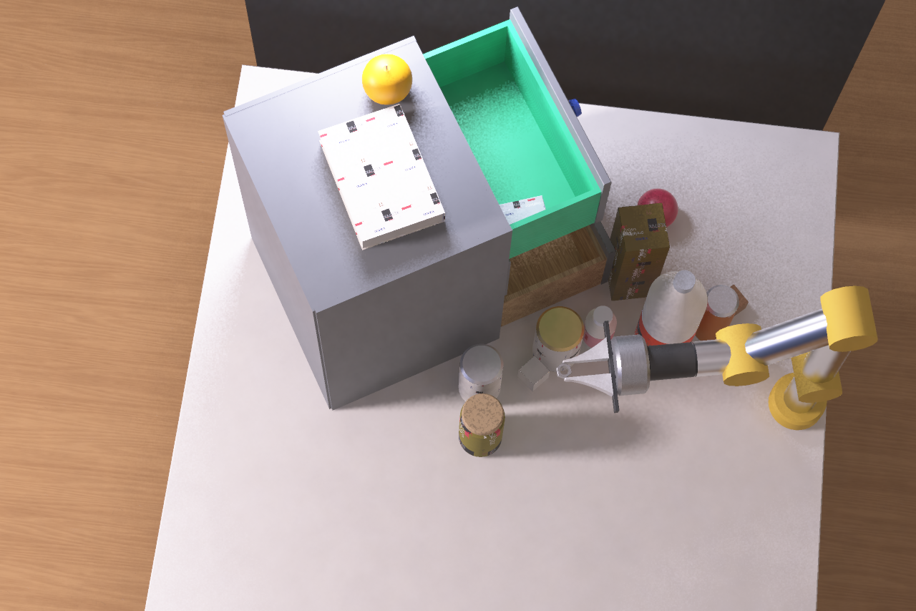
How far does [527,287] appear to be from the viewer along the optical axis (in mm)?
2744

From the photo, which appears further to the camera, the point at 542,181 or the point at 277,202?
the point at 542,181

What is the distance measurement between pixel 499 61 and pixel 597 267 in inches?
14.24

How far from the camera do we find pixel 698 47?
9.780 ft

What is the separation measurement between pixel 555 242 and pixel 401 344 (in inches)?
14.80

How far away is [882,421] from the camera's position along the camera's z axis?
346.0cm

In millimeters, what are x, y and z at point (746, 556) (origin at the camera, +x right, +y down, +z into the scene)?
(442, 384, 2728)

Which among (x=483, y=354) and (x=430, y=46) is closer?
(x=483, y=354)

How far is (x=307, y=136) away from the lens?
246.1 cm

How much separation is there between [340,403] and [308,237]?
44.4 cm

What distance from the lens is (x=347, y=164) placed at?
2414 mm

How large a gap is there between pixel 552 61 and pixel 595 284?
0.454 meters

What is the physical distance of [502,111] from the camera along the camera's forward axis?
2639 millimetres

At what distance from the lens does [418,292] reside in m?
2.479

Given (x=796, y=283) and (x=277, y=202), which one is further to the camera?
(x=796, y=283)

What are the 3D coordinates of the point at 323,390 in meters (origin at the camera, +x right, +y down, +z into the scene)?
(-0.207, 0.131, 2.746)

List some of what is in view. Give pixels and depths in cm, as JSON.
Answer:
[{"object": "bottle", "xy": [673, 309], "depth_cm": 258.6}, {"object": "can", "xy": [718, 311], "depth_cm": 272.1}]

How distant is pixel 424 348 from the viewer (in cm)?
271.7
